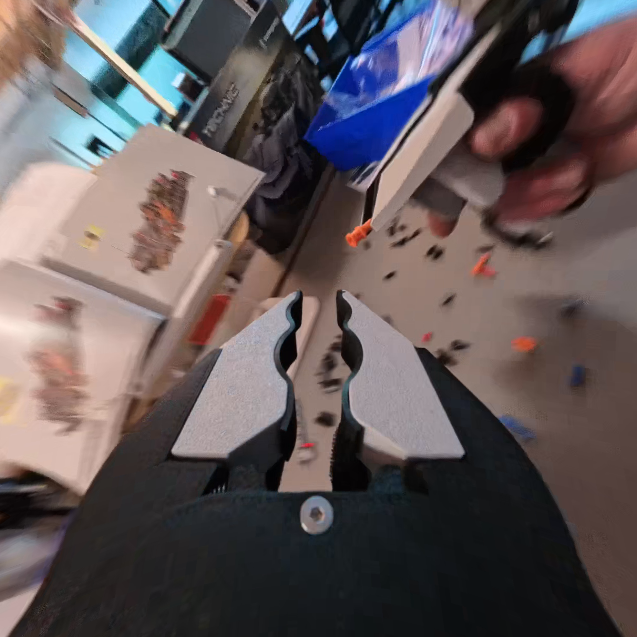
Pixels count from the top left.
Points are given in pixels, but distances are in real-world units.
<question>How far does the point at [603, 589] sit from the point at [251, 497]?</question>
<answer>Just about 25.4 cm.</answer>
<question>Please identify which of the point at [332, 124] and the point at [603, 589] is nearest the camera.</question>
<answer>The closer one is the point at [603, 589].</answer>
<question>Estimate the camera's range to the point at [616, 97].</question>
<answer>The depth is 13.5 cm.</answer>
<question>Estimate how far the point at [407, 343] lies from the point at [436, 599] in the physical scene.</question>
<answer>Best guess: 6.7 cm.</answer>
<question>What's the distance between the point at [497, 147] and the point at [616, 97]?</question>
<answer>About 6.3 cm, straight-line.</answer>
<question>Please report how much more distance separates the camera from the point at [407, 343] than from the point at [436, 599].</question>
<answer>The point at [407, 343] is farther by 5.7 cm.</answer>
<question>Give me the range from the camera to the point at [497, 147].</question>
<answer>The point at [497, 147] sits about 13.4 cm away.</answer>
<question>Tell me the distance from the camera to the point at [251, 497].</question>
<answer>I'd say 5.1 cm.</answer>
